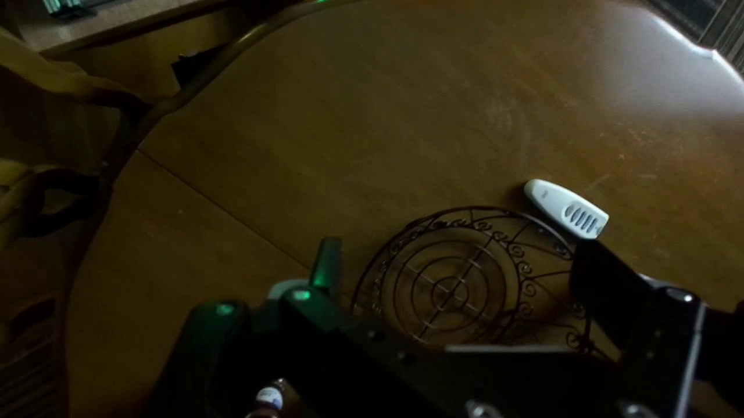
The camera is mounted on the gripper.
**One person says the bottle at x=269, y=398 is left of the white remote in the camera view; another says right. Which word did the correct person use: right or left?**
left

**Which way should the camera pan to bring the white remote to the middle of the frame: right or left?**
right

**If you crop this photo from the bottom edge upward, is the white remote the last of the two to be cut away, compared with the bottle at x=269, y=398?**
yes

